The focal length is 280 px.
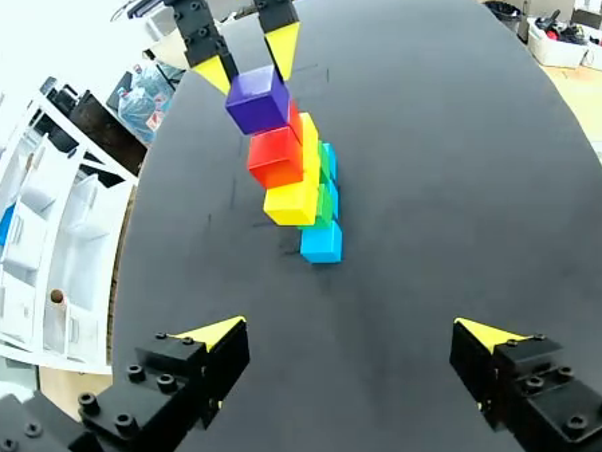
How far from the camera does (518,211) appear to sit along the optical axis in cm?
21.4

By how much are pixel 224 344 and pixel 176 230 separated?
1.005 ft

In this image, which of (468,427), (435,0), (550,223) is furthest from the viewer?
(435,0)

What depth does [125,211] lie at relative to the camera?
1.21 metres

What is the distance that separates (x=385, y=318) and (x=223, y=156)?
0.971ft

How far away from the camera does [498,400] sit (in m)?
0.05

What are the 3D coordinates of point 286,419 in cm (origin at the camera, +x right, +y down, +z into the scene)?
(-2.1, 17.9, 21.9)

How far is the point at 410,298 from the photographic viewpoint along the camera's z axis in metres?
0.23

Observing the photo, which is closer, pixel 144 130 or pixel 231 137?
pixel 231 137

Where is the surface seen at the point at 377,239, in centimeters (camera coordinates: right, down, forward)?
(7.1, 1.3, 25.8)

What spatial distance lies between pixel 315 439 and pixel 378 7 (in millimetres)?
705

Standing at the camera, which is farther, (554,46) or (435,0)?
(554,46)

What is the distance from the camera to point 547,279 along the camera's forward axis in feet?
0.59

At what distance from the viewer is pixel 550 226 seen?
0.20 metres

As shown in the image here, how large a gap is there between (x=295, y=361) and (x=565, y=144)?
38.7cm

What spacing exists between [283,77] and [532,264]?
260mm

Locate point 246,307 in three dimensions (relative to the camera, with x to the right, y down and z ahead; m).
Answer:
(-0.058, 0.083, 0.278)

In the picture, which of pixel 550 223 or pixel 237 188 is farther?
pixel 237 188

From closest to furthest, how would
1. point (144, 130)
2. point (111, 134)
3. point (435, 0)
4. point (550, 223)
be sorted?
point (550, 223)
point (435, 0)
point (111, 134)
point (144, 130)

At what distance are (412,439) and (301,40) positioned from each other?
2.001 ft

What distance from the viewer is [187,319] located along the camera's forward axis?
0.974 feet

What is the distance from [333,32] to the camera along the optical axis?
0.44 meters

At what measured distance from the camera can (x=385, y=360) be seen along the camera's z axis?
0.698 ft
